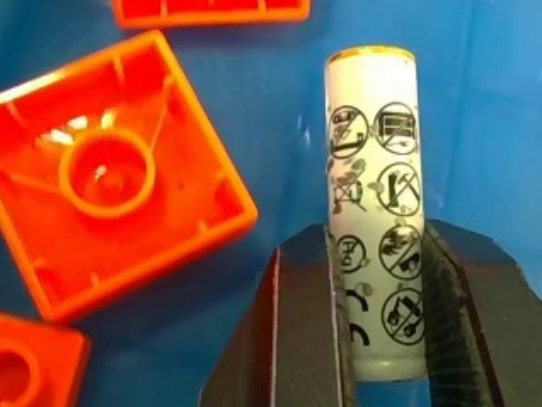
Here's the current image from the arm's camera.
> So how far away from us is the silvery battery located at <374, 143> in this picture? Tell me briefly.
It's roughly 4.0 in from the lens.
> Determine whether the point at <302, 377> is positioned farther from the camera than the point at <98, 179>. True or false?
false
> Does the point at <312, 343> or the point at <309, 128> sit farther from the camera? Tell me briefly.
My answer is the point at <309, 128>.
